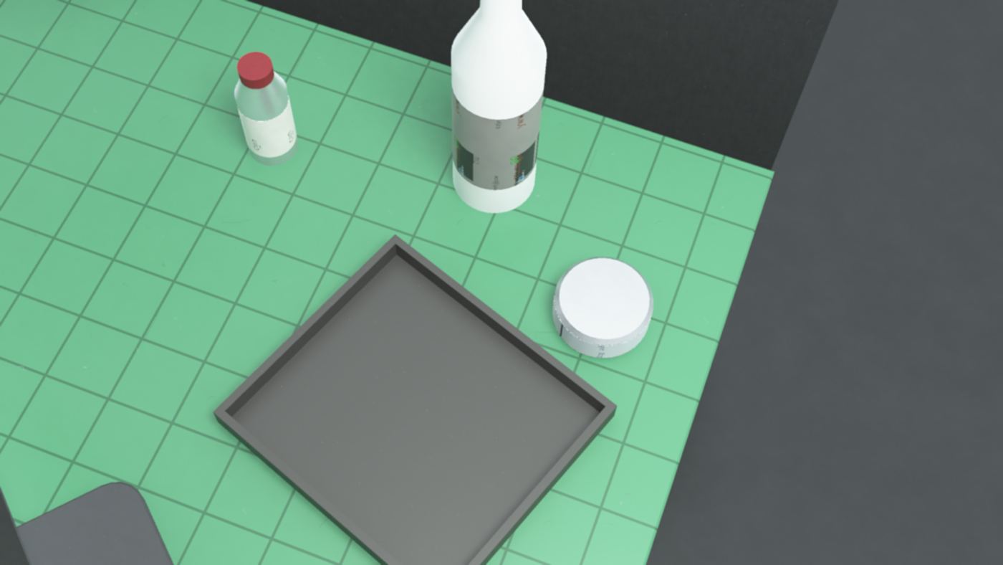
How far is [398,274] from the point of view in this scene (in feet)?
3.739

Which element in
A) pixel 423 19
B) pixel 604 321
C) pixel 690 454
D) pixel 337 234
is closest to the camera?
pixel 604 321

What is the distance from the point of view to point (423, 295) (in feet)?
3.710

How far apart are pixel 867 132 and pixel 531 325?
4.576ft

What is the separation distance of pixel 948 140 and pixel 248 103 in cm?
159.1

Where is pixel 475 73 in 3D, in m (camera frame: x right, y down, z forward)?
(-0.020, -0.163, 1.004)

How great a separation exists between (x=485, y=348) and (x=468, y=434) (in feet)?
0.260

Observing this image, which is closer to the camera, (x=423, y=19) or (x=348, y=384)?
(x=348, y=384)

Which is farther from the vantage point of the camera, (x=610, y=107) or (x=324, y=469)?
(x=610, y=107)

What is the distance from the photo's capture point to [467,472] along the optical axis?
1.058 metres

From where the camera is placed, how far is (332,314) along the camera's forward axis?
1.113 metres

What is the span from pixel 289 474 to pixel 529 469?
0.195m

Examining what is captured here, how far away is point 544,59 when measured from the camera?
40.26 inches

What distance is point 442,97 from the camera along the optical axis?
1.232 meters

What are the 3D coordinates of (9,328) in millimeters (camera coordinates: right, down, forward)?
(-424, 40, 1109)

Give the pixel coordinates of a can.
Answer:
(602, 307)

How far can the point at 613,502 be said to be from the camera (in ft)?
3.452

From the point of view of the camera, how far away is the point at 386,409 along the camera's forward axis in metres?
1.081
